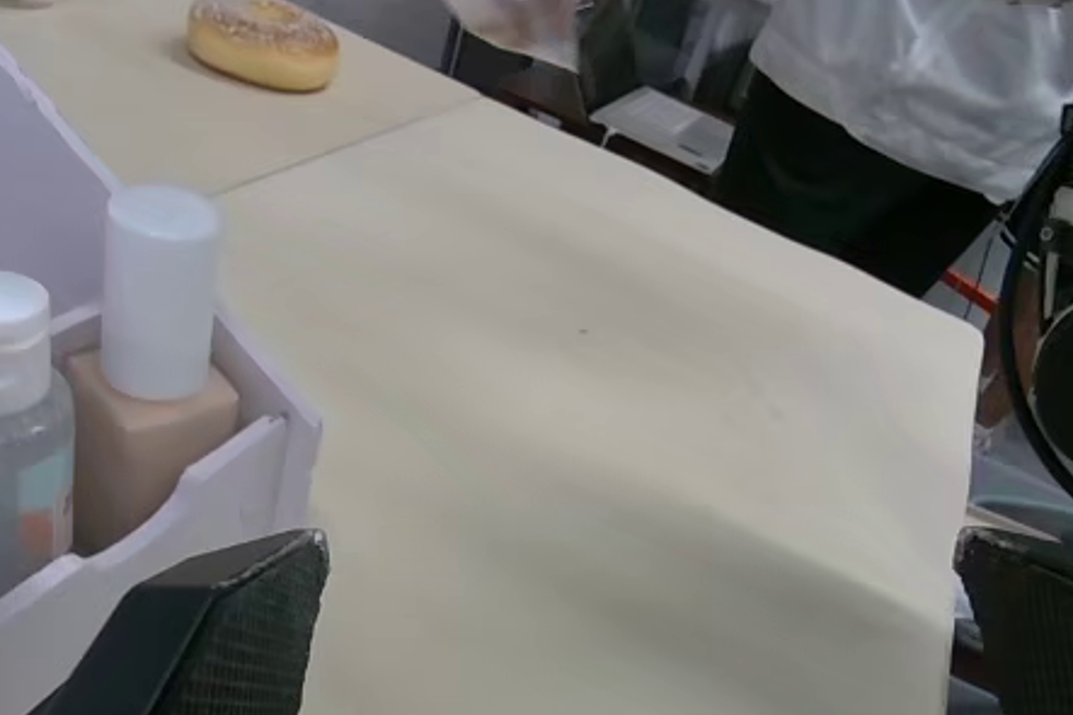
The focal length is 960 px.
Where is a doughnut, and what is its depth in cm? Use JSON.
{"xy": [262, 44], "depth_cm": 56.4}
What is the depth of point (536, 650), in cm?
30.0
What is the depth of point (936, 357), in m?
0.587
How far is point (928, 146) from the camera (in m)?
0.957
